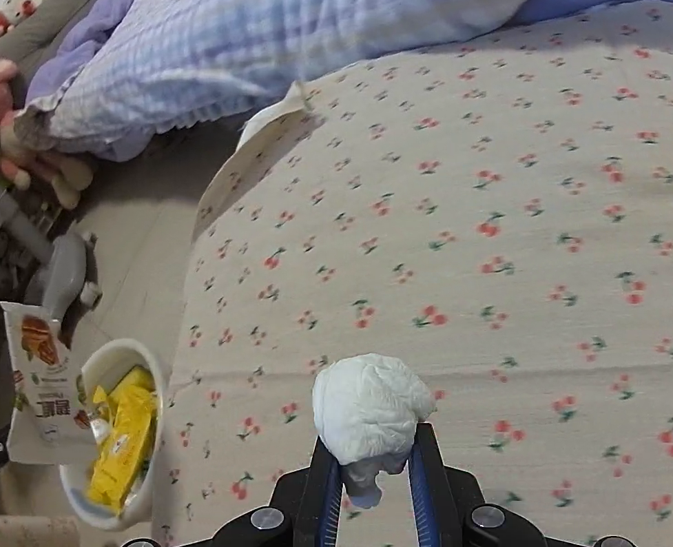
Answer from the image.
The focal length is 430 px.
[request] Which sits in front relative to the camera, the spot at (411, 16) or the cherry-print bed sheet at (616, 259)?
[reply] the cherry-print bed sheet at (616, 259)
[request] In this photo, does the wrapper at (44, 390) lie less than 4 in from the point the shot was taken from?
[reply] no
[request] Now determine: the crumpled white tissue ball at (371, 407) or the spot at (440, 267), which is farther from the camera?
[reply] the spot at (440, 267)
[request] Camera-to-spot at (549, 477) range? Round it.
[reply] approx. 6 in
[request] For this image, is the spot at (129, 319) less than 90 in away from the camera?
[reply] yes
[request] depth from camera for the spot at (431, 52)
Round it.
[reply] approx. 14 in
[request] depth of the spot at (502, 27)
Round it.
[reply] approx. 13 in
